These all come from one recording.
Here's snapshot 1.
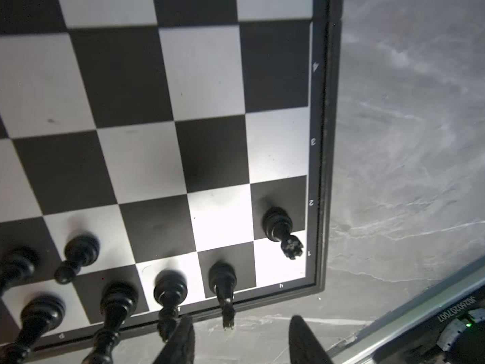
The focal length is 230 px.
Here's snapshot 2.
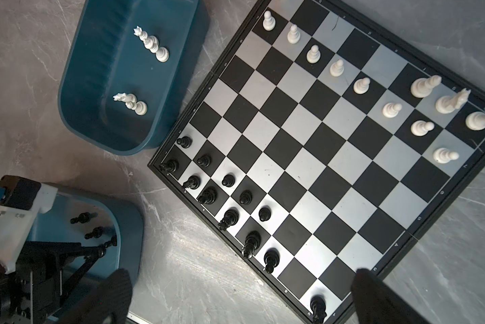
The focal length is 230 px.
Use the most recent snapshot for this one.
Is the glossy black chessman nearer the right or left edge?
right

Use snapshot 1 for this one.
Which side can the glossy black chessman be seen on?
left

